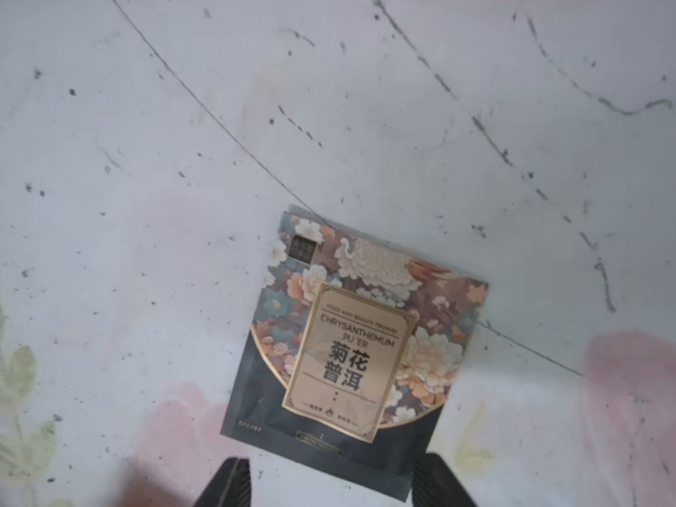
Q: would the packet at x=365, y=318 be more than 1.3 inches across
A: Yes
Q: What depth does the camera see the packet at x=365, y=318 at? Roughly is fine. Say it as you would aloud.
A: Six inches
